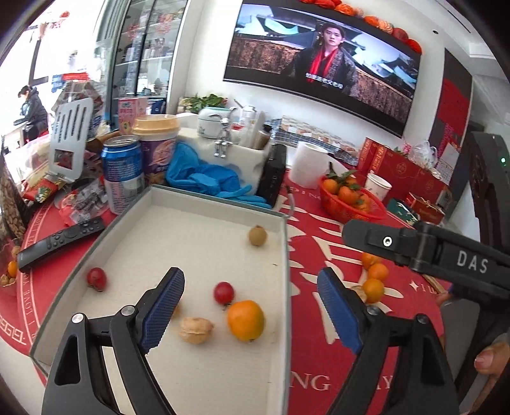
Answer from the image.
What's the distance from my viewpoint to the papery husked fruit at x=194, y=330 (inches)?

~5.3 inches

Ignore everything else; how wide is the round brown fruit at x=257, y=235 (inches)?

~1.0 inches

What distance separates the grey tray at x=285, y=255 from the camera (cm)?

~21.5 centimeters

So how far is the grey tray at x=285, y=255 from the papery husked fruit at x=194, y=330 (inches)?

~4.9 inches

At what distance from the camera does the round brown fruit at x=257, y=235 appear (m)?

~0.252 meters

